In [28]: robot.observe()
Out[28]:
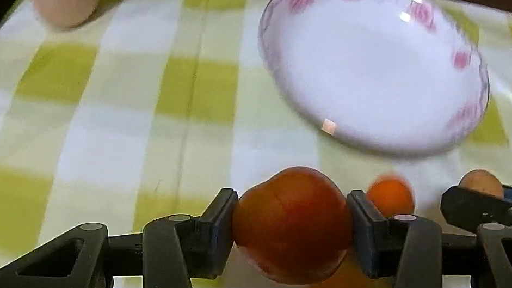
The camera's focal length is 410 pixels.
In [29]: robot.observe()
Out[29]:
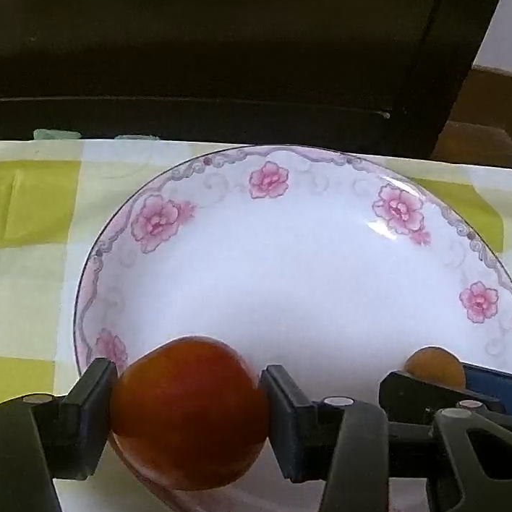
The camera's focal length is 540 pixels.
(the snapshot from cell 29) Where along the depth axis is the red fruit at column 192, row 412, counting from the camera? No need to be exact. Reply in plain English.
Judging by eye, the red fruit at column 192, row 412 is 12 cm from the camera.

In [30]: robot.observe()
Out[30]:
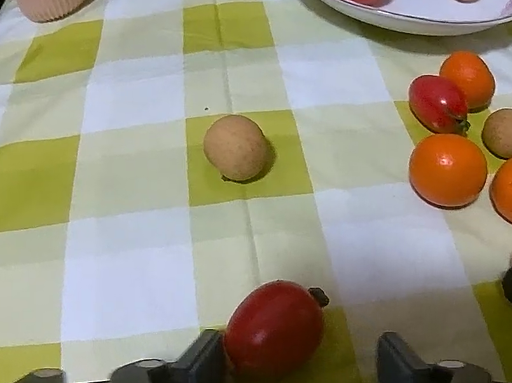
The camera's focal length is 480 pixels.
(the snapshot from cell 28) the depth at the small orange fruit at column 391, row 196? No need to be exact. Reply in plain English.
Relative to the camera, the small orange fruit at column 391, row 196 sits at a depth of 24 cm.

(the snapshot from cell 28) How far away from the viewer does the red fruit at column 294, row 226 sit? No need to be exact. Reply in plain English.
The z-distance from the camera to the red fruit at column 294, row 226 is 12 cm.

